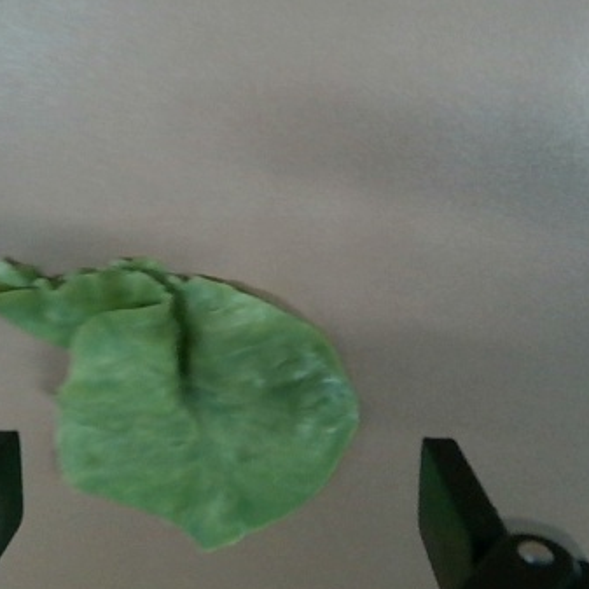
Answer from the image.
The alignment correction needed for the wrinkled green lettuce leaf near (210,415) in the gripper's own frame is 1.0 centimetres to the left and 2.2 centimetres down.
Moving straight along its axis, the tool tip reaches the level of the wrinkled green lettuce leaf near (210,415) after 8.9 centimetres.
